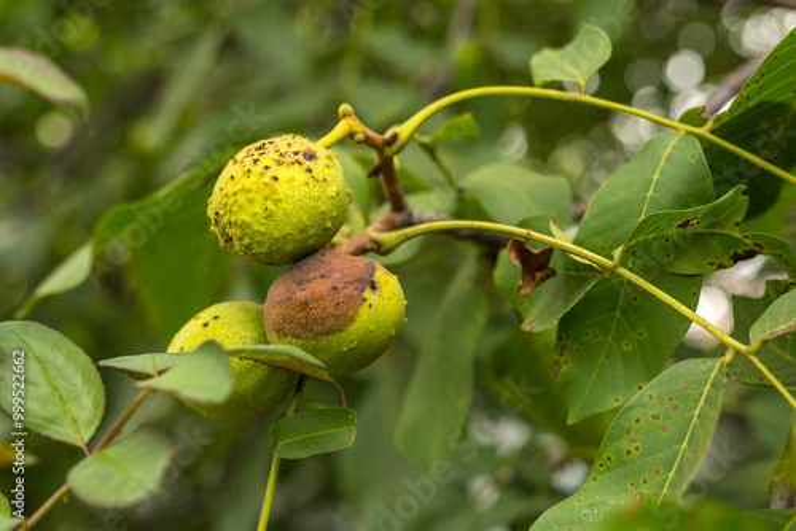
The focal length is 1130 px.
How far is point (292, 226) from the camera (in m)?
0.349
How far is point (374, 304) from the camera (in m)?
0.351
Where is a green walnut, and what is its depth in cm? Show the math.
Pixel: (336, 309)
Edges: (265, 304), (403, 315)
Size in the image = sqrt((403 - 265)^2 + (315 - 304)^2) = 138 px
True size ≈ 4.3 cm
Distance from the camera = focal length * true size / size in the image = 1130 * 4.3 / 138 = 35.2 cm
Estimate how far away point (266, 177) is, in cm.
34.8
